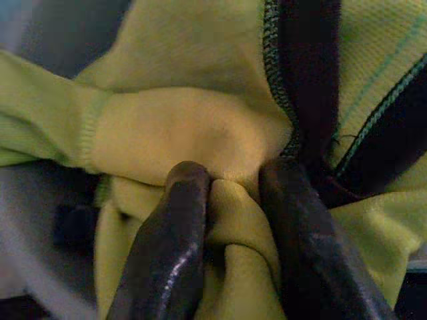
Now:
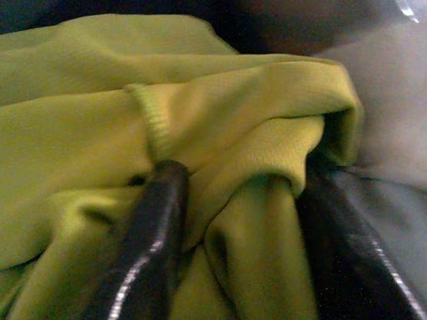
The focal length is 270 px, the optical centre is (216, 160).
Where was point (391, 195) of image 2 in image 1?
out of view
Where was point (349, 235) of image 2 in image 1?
on the gripper
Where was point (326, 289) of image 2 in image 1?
on the gripper
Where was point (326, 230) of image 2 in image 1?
on the gripper
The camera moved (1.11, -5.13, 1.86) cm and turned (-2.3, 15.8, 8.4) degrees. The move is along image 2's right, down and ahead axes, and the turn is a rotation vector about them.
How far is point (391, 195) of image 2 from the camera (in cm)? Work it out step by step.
Same point in image 1: out of view, so can't triangulate
Depth by eye ≈ 9.1 cm
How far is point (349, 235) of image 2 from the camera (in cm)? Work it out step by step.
Same point in image 1: it moves with the camera, so can't triangulate
Depth by eye ≈ 5.7 cm
